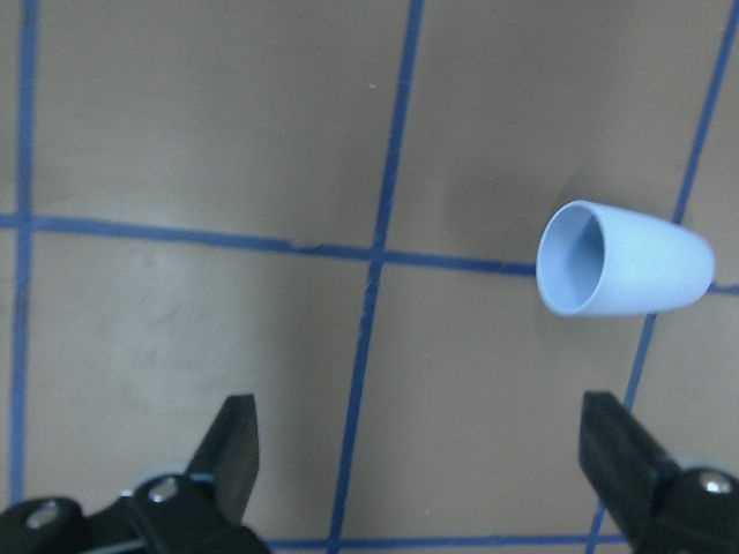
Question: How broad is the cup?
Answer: 2.8 in

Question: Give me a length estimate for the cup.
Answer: 4.9 in

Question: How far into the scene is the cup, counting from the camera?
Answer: 13.7 in

